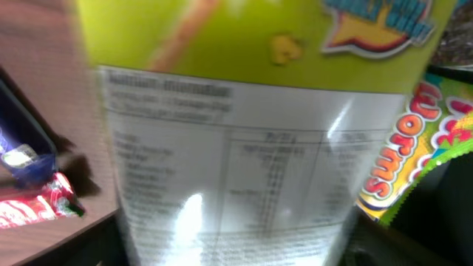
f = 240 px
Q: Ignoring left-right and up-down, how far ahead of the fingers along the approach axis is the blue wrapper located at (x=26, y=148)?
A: It's 6.0 centimetres.
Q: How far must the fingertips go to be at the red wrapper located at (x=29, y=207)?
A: My estimate: 16.0 centimetres.
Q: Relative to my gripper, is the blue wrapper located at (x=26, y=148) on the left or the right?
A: Left, as far as I can tell.
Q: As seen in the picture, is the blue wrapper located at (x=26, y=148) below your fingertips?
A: No.
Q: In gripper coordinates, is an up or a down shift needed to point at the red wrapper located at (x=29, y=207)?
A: It's down in the gripper's frame.
